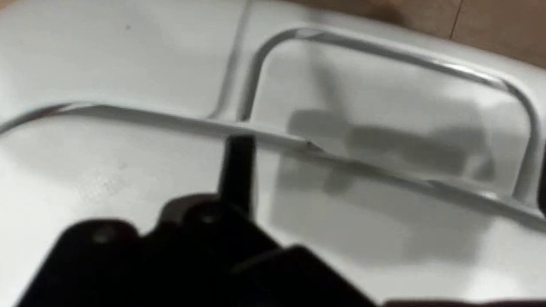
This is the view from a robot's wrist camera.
Are the camera and the spot at pixel [4, 39] less than 38 cm apart? Reply YES or NO.

YES

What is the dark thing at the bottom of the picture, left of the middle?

A black gripper

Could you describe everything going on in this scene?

A dark gripper reaches in from the bottom over a smooth, pale grey or white surface with raised, rounded ridges dividing it into sections. Soft shadows fall across the right side, and a strip of brown surface shows along the top edge. The view is slightly blurry.

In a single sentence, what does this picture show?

A black gripper is silhouetted against a pale, glossy surface split into sections by curved ridges, with a brown surface beyond it.

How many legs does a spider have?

A spider has eight legs.

